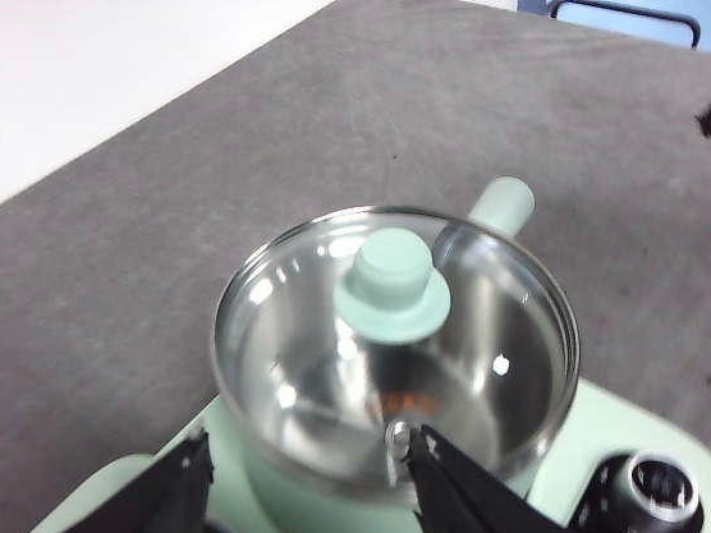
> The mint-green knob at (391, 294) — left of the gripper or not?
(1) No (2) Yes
1
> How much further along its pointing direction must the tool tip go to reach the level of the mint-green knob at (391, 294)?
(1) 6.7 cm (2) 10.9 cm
2
